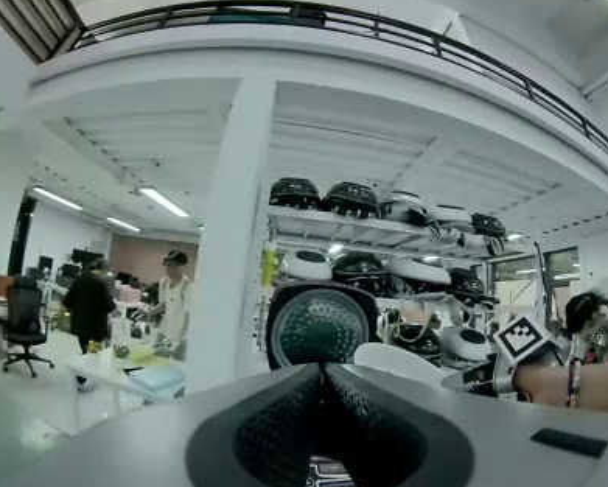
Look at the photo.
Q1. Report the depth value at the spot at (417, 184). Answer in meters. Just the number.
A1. 2.5

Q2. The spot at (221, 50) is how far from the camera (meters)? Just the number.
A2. 1.3

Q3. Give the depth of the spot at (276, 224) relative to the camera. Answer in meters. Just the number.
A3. 1.6

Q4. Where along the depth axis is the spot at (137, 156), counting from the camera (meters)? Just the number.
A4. 2.8

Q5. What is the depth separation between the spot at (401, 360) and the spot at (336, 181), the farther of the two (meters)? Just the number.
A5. 2.7

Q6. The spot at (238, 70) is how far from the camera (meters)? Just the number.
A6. 1.3

